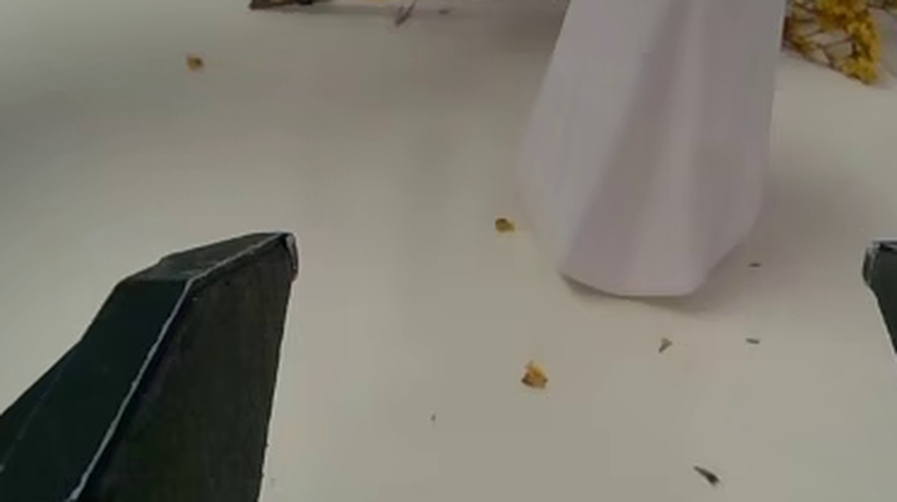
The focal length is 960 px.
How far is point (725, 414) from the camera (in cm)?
28.4
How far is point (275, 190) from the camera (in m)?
0.33
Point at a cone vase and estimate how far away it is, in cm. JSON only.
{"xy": [664, 54], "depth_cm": 24.7}
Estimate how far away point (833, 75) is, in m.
0.39
